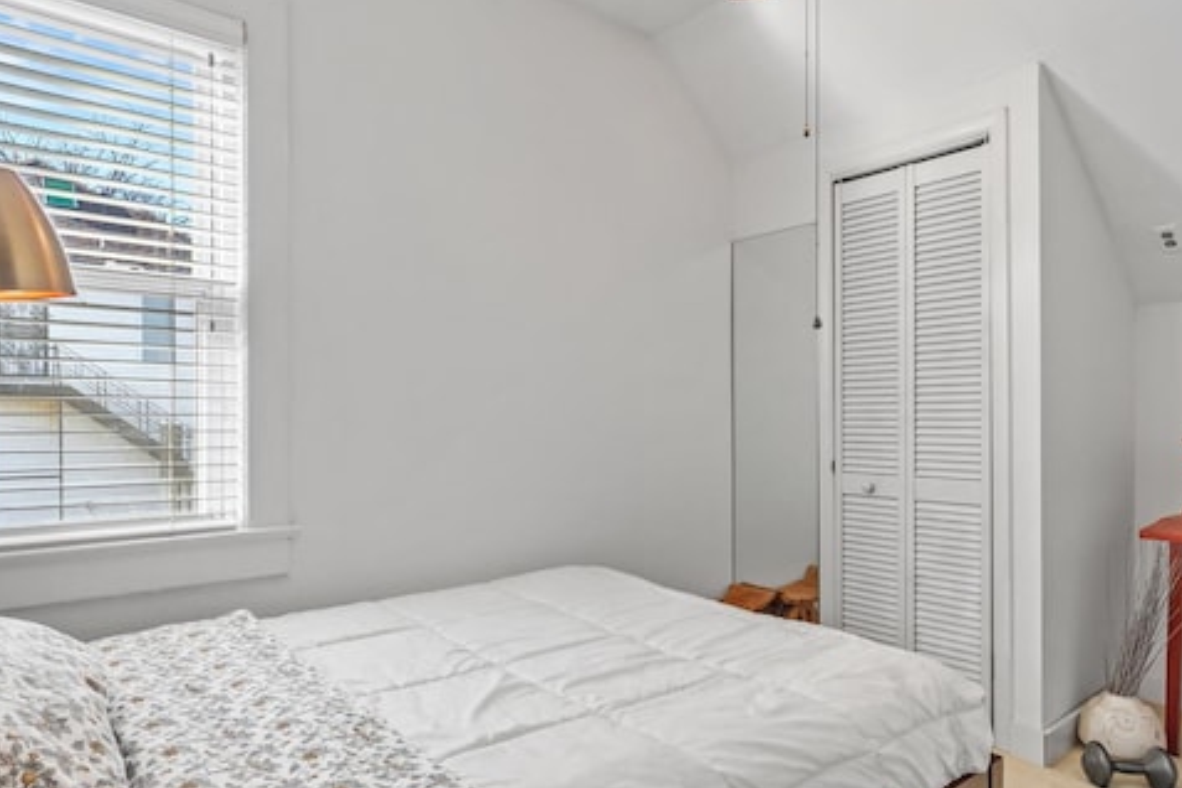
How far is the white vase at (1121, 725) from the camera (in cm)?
255.7
